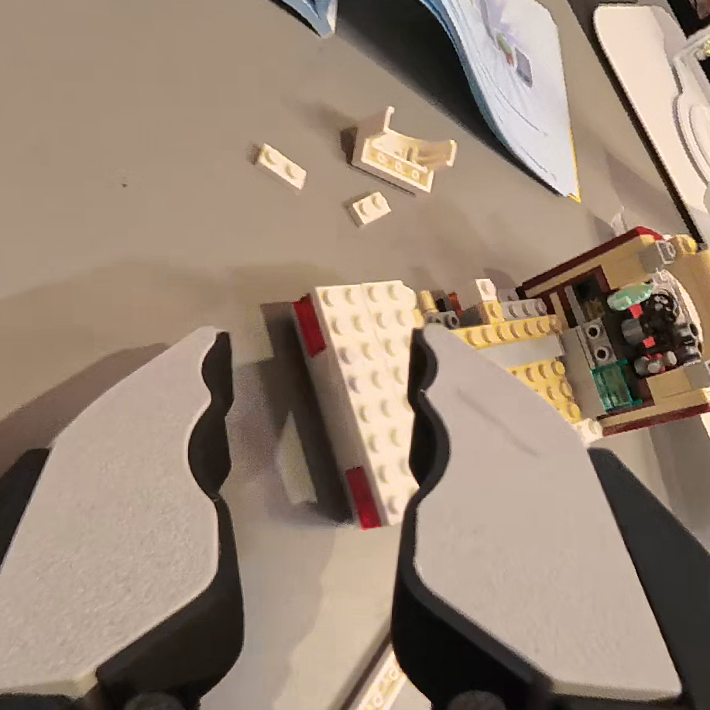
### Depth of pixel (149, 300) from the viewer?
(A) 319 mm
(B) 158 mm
B

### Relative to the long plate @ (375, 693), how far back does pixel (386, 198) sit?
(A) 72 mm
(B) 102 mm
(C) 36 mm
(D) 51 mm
A

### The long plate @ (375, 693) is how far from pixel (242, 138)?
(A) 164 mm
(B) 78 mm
A

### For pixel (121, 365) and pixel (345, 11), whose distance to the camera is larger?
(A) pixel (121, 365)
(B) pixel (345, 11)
B

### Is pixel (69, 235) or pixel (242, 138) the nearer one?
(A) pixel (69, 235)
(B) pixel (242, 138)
A

